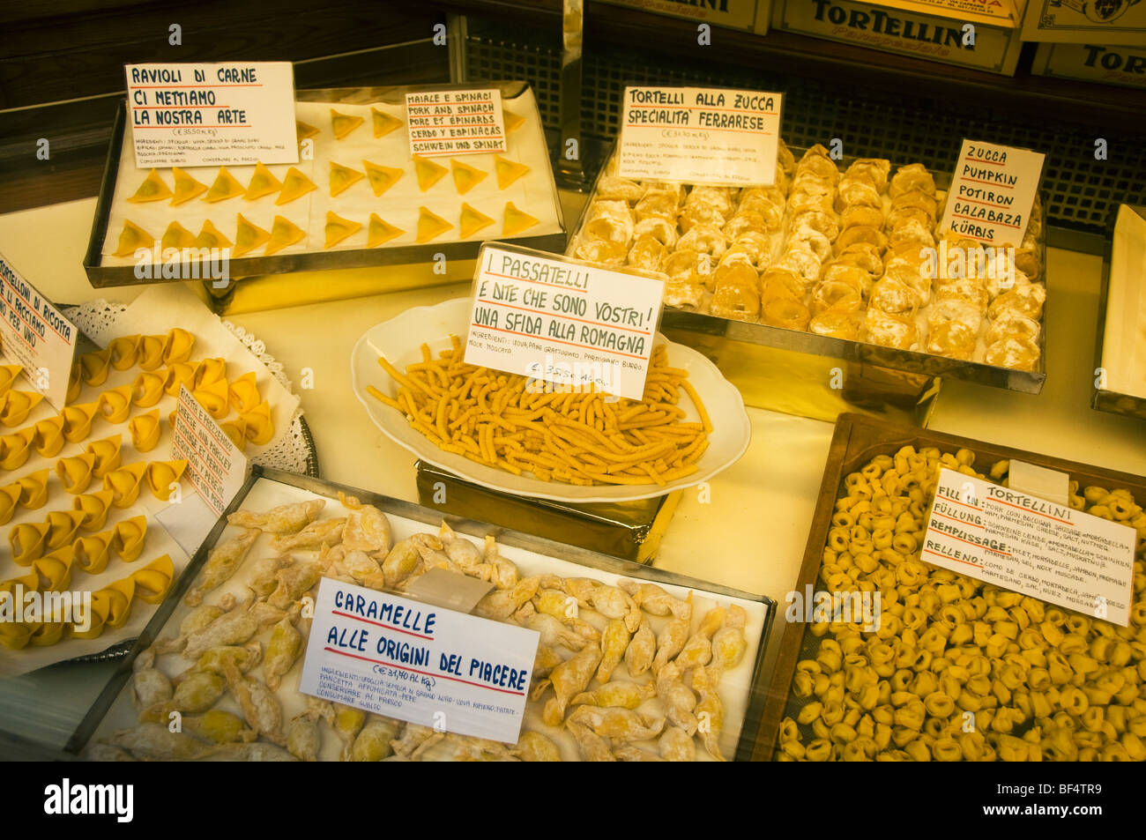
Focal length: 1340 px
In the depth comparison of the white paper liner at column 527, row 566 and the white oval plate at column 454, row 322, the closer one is the white paper liner.
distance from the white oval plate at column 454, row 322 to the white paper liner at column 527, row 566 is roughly 25.0 cm
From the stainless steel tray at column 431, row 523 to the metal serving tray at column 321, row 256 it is 30.3 cm.
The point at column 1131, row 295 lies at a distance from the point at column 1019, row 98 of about 18.2 cm.
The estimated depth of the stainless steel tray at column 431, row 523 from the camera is 91.6 cm.
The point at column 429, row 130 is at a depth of 124.2 cm.
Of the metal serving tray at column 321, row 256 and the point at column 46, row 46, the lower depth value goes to the metal serving tray at column 321, row 256.
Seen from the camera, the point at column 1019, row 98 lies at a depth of 105.0 cm.
